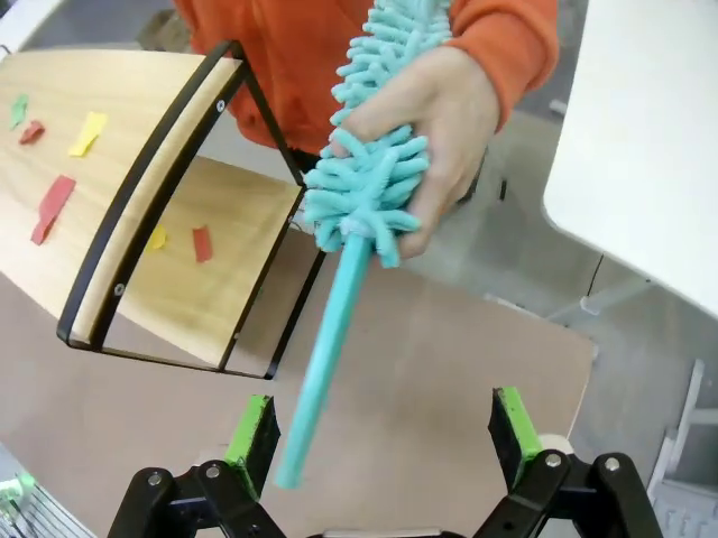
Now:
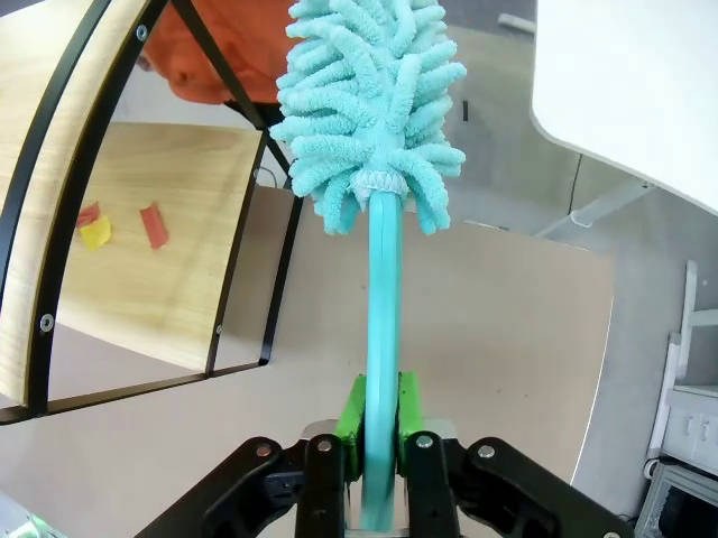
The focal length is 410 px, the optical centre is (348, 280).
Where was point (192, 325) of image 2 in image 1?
[216, 329]
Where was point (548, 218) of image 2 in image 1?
[564, 302]
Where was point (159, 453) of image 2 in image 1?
[161, 439]
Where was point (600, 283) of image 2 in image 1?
[576, 360]
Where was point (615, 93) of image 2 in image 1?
[621, 190]
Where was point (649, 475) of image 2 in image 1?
out of view
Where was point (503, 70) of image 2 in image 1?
[545, 155]
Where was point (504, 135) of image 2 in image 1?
[535, 217]
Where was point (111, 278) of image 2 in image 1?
[158, 278]
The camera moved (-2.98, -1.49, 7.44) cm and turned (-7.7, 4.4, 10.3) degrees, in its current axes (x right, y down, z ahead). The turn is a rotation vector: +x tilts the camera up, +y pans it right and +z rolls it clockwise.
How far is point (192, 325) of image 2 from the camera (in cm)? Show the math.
In image 1: (216, 329)
Lens distortion: too large to triangulate
Depth by eye ≈ 31.3 cm
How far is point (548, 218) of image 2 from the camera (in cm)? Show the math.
In image 1: (564, 302)
Lens distortion: too large to triangulate
Depth by eye ≈ 115.1 cm
